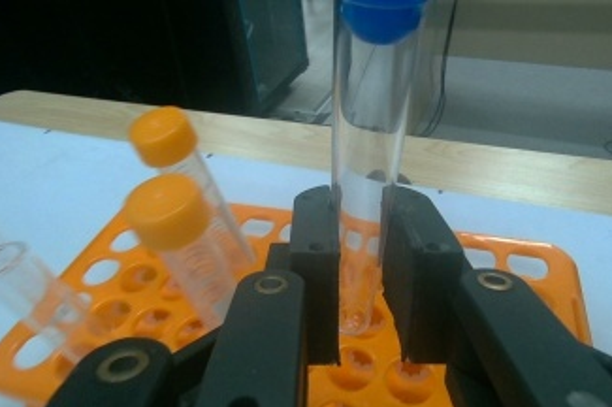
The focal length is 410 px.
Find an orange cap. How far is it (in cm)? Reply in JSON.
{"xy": [164, 138], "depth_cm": 13.5}
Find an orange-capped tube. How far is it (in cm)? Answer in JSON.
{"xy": [166, 211], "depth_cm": 10.4}
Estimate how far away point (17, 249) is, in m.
0.123
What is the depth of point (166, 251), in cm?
11.1
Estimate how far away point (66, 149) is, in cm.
39.2
